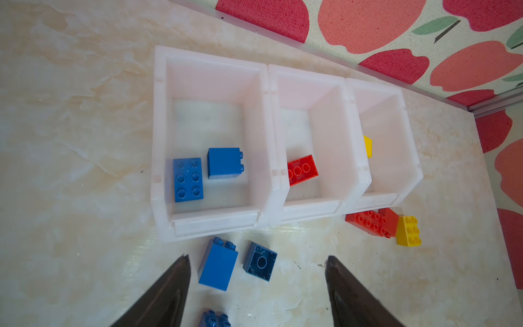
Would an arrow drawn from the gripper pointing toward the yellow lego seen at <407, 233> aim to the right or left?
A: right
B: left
A
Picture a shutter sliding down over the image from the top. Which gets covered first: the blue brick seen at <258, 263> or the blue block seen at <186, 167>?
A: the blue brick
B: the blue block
B
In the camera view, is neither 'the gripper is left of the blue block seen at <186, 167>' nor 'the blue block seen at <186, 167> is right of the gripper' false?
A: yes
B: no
B
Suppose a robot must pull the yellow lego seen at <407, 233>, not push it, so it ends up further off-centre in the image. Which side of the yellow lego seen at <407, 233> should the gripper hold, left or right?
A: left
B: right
B
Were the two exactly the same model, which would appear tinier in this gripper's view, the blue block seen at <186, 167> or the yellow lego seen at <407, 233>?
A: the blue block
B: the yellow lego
B
